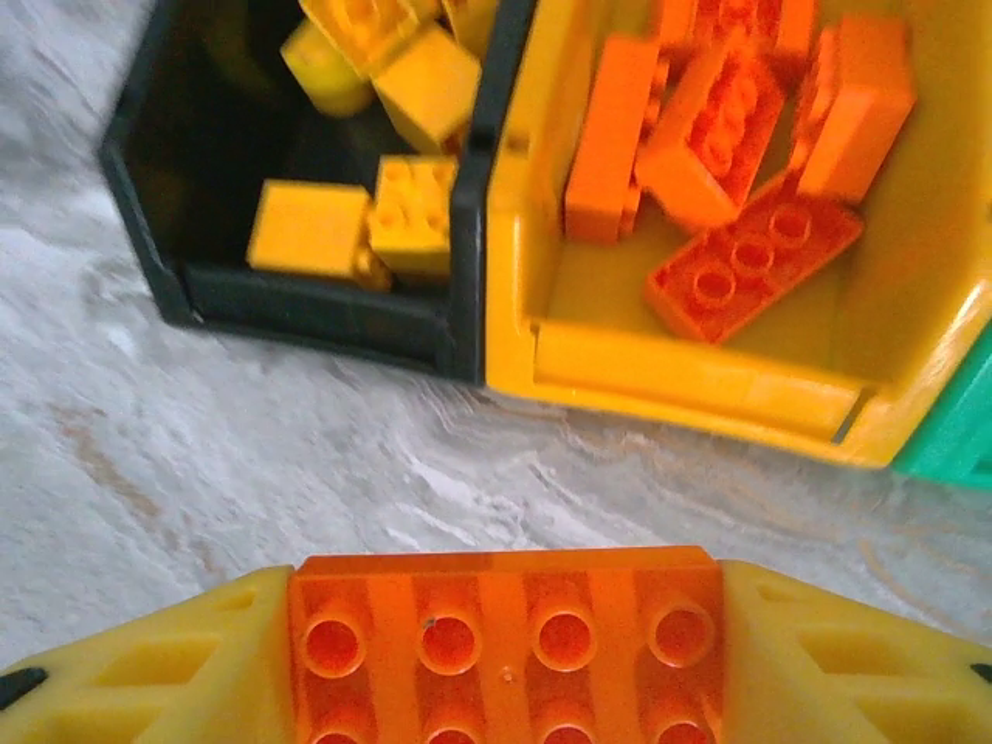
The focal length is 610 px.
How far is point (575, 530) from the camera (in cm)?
20.9
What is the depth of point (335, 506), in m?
0.22
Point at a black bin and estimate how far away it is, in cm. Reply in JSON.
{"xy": [211, 120], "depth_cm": 20.8}
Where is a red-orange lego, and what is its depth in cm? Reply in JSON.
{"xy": [580, 647], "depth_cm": 7.9}
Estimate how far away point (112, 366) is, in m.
0.25
